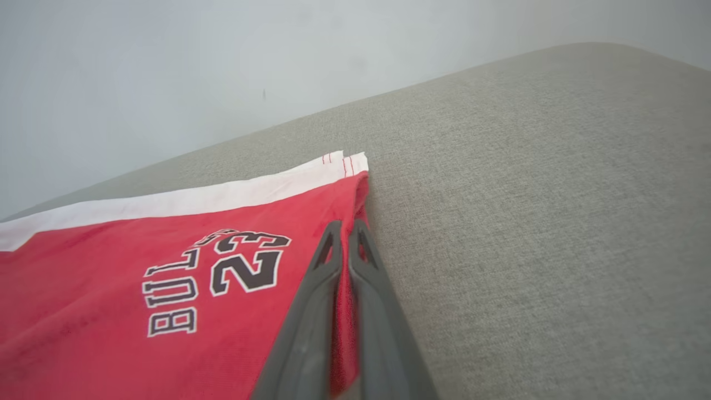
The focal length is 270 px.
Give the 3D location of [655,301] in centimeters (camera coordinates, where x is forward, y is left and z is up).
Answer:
(10.3, -12.1, -3.3)

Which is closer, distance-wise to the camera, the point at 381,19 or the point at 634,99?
the point at 634,99

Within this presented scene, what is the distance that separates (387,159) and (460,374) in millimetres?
151

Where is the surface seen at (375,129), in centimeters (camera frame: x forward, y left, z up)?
(25.5, -1.8, 8.5)

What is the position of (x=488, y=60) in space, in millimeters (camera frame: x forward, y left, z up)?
(459, -227, 273)

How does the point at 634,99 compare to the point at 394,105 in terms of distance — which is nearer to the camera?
the point at 634,99

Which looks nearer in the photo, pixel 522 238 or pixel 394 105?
pixel 522 238

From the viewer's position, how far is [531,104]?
0.219 meters

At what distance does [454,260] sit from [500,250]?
23mm

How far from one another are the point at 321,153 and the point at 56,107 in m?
0.575

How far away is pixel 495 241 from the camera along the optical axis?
138 mm

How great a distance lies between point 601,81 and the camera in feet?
0.738

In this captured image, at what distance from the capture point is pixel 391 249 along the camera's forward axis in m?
0.151

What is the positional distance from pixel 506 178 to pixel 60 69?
68.3cm

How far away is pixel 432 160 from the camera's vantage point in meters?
0.195

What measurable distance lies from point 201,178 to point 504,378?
0.299 m

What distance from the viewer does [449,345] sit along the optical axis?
11.2 cm

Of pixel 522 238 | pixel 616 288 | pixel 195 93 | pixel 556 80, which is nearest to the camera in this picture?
pixel 616 288

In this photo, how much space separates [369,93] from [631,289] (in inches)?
18.36

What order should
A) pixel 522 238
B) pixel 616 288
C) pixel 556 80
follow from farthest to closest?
pixel 556 80 > pixel 522 238 > pixel 616 288

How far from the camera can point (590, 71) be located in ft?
0.796

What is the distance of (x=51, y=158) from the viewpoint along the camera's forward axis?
525 millimetres

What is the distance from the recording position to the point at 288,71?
1.505ft
